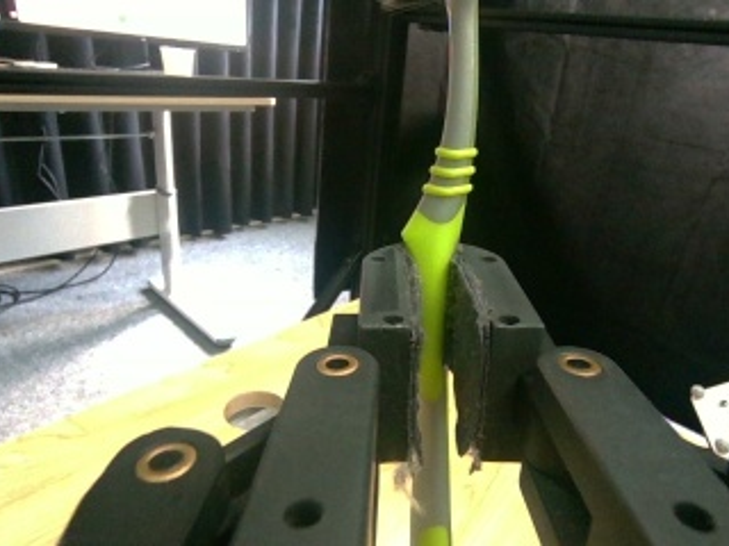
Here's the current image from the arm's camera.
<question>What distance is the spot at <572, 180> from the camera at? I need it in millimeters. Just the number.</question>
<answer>1199</answer>
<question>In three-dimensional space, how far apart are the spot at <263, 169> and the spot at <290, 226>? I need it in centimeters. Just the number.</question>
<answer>33.0</answer>
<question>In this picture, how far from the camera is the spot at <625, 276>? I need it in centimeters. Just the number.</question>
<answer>114.8</answer>
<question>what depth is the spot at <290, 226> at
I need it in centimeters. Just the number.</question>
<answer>263.7</answer>
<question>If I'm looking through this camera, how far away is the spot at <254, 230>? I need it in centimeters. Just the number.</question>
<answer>251.6</answer>
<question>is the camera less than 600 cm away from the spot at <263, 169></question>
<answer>Yes.</answer>
